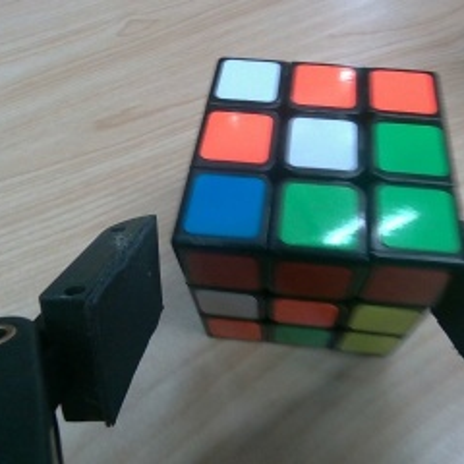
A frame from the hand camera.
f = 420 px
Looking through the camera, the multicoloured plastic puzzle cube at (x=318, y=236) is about 7.9 cm away.
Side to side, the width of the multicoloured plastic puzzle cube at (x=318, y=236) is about 5.3 cm.
